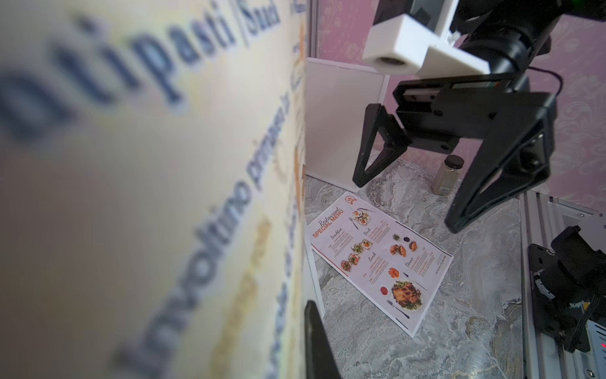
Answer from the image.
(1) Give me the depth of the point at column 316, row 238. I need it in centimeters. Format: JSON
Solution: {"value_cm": 55.3}
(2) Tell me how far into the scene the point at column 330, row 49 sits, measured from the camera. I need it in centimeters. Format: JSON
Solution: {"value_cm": 75.9}
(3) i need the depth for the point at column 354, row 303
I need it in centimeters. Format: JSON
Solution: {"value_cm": 44.7}
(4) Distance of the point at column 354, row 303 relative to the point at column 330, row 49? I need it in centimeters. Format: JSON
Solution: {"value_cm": 73.4}
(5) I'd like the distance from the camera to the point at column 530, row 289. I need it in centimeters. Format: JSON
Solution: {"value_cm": 46.0}
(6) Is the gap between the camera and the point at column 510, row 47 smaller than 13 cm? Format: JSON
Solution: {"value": false}
